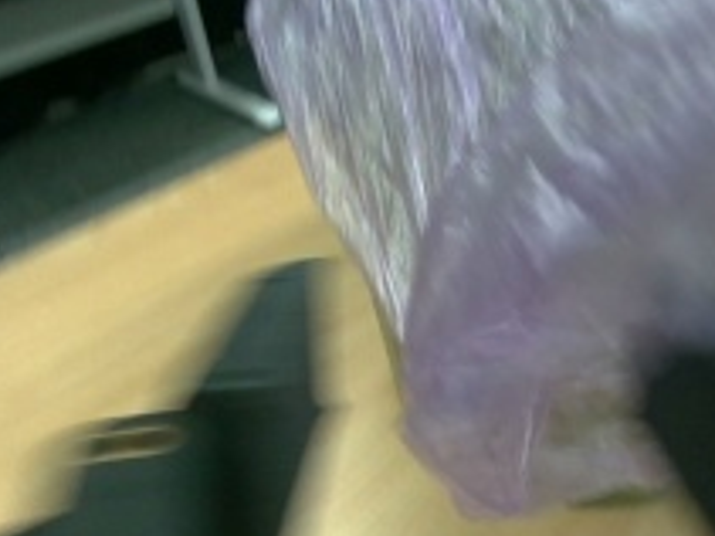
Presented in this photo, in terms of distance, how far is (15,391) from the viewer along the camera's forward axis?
357 millimetres

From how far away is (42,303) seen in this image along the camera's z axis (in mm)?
409

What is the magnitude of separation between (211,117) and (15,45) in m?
0.480

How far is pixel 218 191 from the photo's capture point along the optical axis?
481 mm

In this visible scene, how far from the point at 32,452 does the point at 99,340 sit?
0.069 m

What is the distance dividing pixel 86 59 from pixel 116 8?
0.260 metres

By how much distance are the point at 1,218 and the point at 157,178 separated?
0.354 m

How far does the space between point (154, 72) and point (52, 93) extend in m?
0.300

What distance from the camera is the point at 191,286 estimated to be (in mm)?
404

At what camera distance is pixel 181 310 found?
15.33 inches

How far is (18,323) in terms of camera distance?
39.8cm

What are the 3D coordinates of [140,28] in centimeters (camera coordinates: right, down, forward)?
(-61.4, -68.2, 221.1)

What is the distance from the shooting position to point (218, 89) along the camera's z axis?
2.106 m

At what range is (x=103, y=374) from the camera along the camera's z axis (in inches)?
14.11

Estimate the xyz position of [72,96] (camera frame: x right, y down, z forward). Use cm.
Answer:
(-79.1, -47.7, 217.1)

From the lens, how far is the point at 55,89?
2137 millimetres

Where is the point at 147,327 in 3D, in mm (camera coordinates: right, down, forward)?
(-105, 30, 381)
